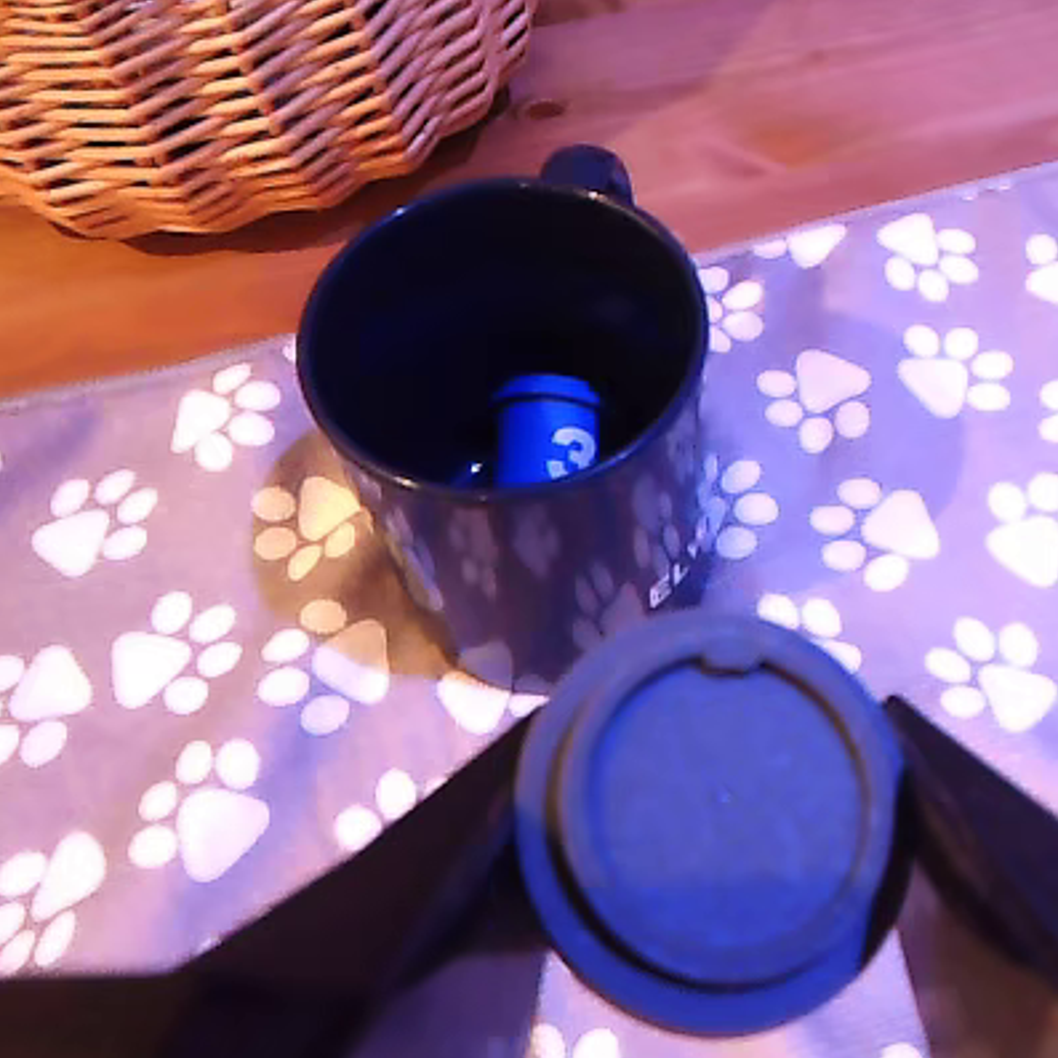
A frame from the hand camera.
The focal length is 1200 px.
Input: Assuming the coffee cup and the round blue coffee capsule @ 704,800 were identical in real size, which would cover more pixels, the round blue coffee capsule @ 704,800 or the coffee cup?
Output: the round blue coffee capsule
Input: After a horizontal flip of the picture, would the round blue coffee capsule @ 704,800 sit further to the right or left than the coffee cup?
Output: left
Input: To approach the round blue coffee capsule @ 704,800 from the side facing the coffee cup, do I come in from the left or right, in the camera view?
Output: left
Input: Hooking the wicker basket @ 177,9 and towing it rightward across the picture would take it which way, away from the centre or toward the centre?
Output: toward the centre
Input: If a marble started at the wicker basket @ 177,9 and rolled straight toward the left edge of the photo, would it cross the photo's centre line?
Output: no
